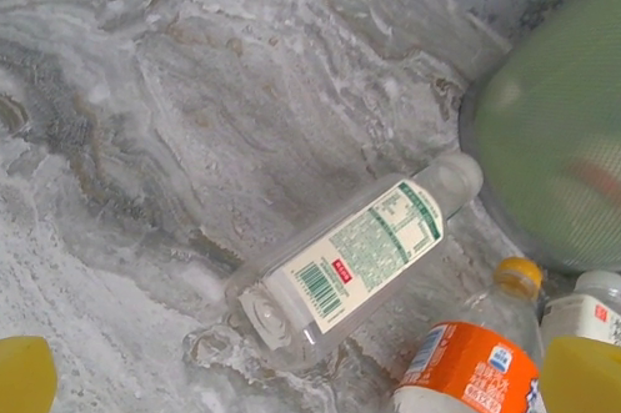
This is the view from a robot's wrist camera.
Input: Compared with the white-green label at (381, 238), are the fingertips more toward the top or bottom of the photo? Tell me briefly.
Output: The fingertips are closer to the bottom edge than the white-green label at (381, 238).
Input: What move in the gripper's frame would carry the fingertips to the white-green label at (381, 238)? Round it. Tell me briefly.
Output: You'd move 5cm right, 7cm down and 16cm forward.
